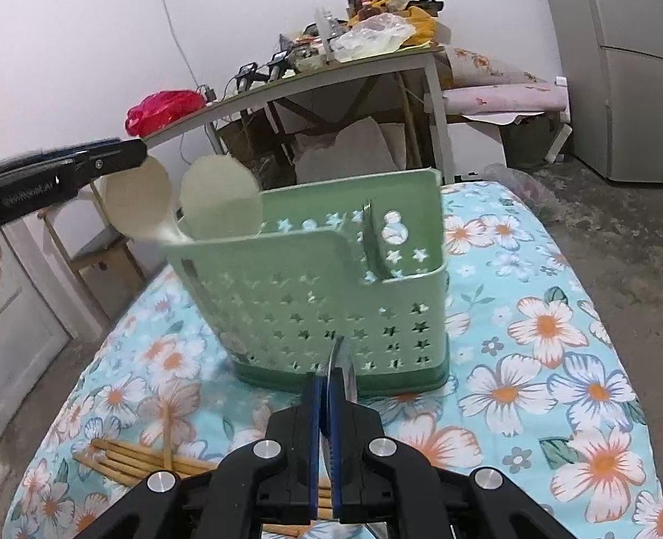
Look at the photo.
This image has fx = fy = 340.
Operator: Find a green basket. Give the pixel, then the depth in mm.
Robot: (325, 288), 189 millimeters
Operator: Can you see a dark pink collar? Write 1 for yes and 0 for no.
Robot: 0
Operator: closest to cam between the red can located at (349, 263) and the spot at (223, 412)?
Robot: There isn't a red can in this view.
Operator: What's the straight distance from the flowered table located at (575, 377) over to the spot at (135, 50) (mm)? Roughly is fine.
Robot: 2585 millimeters
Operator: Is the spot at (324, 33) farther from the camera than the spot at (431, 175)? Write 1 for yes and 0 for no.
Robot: 1
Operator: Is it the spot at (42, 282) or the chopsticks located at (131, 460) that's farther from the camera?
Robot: The spot at (42, 282)
